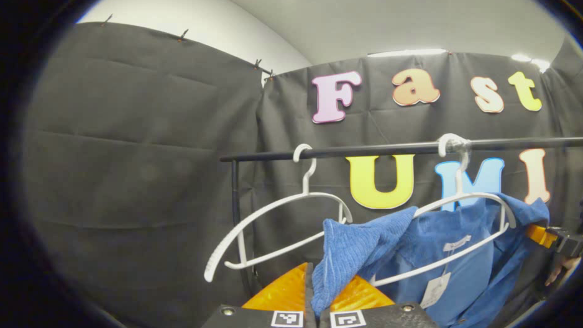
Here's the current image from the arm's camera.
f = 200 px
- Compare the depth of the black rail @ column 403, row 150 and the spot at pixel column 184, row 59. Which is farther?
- The spot at pixel column 184, row 59
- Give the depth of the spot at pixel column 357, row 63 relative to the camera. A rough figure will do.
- Roughly 98 centimetres
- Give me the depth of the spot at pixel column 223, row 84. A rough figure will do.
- Roughly 104 centimetres
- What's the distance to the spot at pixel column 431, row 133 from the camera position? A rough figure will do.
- Roughly 74 centimetres
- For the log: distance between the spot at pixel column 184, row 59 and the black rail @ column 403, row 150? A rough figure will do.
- Roughly 118 centimetres
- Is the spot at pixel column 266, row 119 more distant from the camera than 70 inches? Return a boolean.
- False
